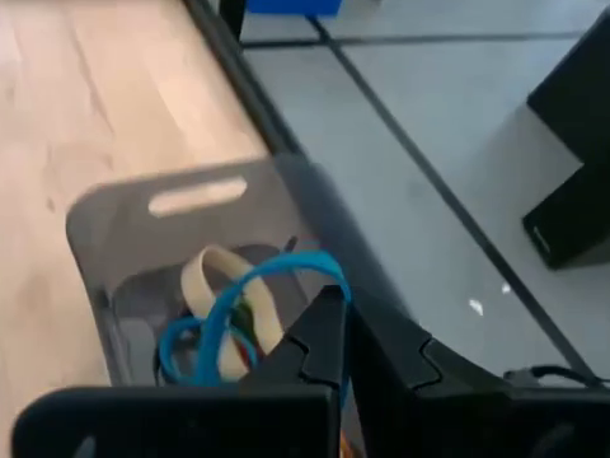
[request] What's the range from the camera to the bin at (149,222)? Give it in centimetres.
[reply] The camera is 22.5 cm from the bin at (149,222).
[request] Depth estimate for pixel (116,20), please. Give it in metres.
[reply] Pixel (116,20) sits about 0.392 m away.
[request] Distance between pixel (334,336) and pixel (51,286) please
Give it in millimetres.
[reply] Somewhere around 229 mm.
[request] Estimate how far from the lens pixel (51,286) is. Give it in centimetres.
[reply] 24.2 cm.
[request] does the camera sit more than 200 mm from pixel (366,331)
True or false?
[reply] false
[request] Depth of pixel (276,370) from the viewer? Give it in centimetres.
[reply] Pixel (276,370) sits about 6.2 cm away.
